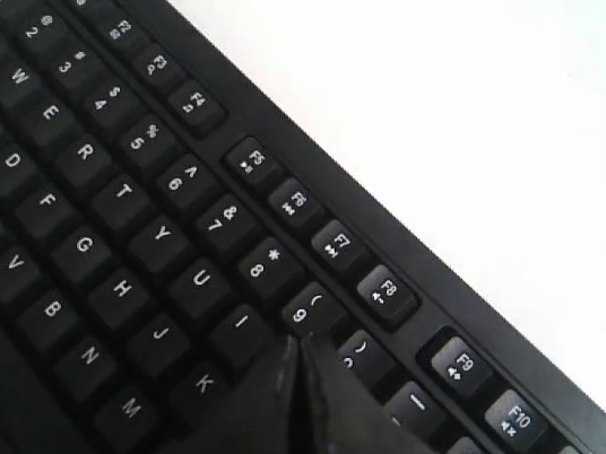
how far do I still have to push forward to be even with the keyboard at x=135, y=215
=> About 6.3 centimetres along the axis.
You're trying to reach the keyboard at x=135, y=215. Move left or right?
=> That's left.
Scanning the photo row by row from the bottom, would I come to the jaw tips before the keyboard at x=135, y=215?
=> Yes.
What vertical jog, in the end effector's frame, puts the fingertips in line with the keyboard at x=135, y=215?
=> Move 2.4 centimetres up.
